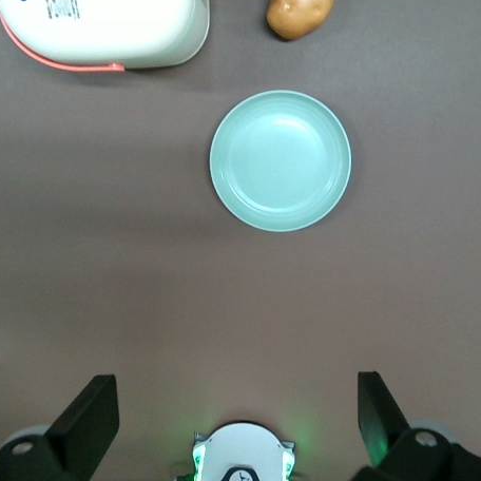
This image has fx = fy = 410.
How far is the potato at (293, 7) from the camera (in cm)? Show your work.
Actual span ≈ 7.7 cm
Edge pixels: (268, 7), (331, 7)
Apparent span = 331 - 268 = 63 px
Distance = focal length · actual span / apparent span = 410 · 7.7 / 63 = 50.1 cm
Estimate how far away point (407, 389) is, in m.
0.704
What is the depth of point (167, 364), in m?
0.696
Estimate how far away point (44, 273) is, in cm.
65.1
